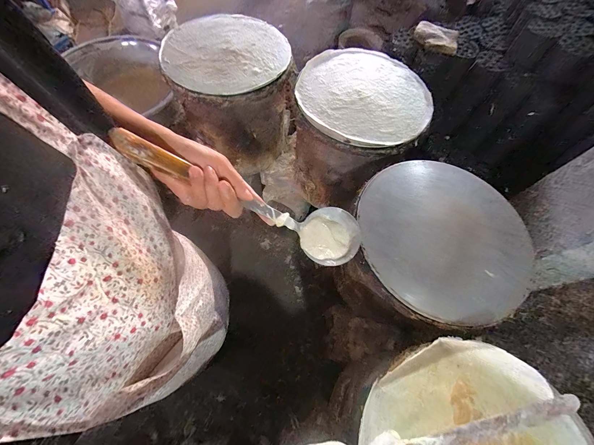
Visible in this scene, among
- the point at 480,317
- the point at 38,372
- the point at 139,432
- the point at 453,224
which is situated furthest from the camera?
the point at 139,432

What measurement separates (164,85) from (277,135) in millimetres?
590

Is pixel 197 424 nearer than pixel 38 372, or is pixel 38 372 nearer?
pixel 38 372

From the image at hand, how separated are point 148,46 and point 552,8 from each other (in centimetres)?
143.8

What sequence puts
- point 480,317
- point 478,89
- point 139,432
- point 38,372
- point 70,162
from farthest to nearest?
point 139,432, point 478,89, point 480,317, point 70,162, point 38,372

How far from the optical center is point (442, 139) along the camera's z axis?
1.075 m

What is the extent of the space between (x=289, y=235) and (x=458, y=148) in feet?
3.025

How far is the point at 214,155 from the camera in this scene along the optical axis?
0.340 meters

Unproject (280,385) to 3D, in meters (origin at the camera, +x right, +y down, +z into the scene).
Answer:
(-0.077, 0.744, 1.209)

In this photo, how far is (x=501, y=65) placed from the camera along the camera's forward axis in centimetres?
86.6

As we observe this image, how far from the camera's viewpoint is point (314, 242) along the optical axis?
43.0 centimetres

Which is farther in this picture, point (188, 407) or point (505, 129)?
point (188, 407)

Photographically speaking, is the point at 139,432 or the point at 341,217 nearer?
the point at 341,217

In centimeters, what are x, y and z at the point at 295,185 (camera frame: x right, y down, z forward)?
(-0.7, -15.7, 112.7)

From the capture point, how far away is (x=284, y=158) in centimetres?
115.7

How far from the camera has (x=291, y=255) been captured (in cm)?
147.3

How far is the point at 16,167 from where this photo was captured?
192mm

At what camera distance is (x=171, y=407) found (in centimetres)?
116.1

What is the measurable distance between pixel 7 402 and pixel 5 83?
0.713 feet

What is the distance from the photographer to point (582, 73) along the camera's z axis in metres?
0.756

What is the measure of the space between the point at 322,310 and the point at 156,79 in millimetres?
1319

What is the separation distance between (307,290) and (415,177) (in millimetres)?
920

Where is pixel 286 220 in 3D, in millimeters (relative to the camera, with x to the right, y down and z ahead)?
(-16, -4, 413)
